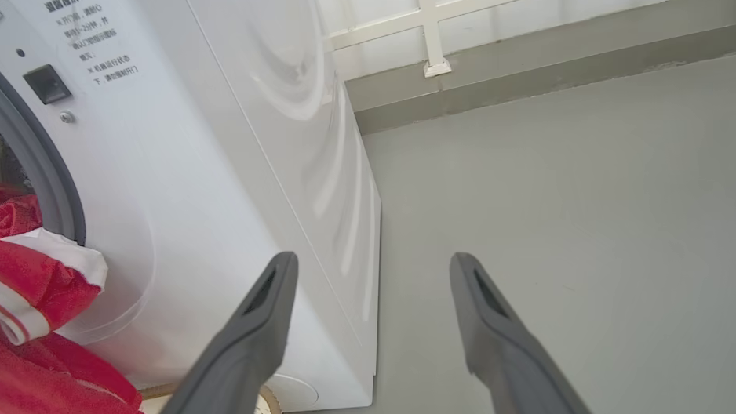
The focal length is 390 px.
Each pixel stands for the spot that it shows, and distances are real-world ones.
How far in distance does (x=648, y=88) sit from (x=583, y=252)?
49.9 cm

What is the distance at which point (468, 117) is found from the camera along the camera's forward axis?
95.7 cm

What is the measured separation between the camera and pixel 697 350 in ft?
1.396

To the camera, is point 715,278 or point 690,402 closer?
point 690,402

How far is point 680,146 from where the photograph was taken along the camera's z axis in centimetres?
66.7

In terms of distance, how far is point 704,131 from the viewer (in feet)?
2.211

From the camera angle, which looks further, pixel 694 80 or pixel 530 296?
pixel 694 80

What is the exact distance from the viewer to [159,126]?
0.228 metres

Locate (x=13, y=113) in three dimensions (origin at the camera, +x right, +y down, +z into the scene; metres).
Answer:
(-0.238, -0.063, 0.244)

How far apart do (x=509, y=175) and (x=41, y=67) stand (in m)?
0.709

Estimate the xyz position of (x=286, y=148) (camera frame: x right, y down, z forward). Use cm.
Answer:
(-7.2, -5.1, 33.5)

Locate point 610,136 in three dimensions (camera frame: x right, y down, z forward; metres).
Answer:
(0.469, -0.137, 0.746)

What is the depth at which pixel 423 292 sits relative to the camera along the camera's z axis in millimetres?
597

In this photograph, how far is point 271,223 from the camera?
291mm

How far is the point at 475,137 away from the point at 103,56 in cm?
78.7

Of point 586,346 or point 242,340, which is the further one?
point 586,346

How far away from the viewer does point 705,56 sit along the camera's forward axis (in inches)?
32.06

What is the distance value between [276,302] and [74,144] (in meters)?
0.267

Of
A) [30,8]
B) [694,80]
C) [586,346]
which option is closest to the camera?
[30,8]

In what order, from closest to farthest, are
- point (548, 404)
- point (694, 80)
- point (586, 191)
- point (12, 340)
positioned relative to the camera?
1. point (548, 404)
2. point (12, 340)
3. point (586, 191)
4. point (694, 80)

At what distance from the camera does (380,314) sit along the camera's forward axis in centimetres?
58.5

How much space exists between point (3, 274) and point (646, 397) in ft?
1.944

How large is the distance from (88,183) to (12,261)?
0.239 ft
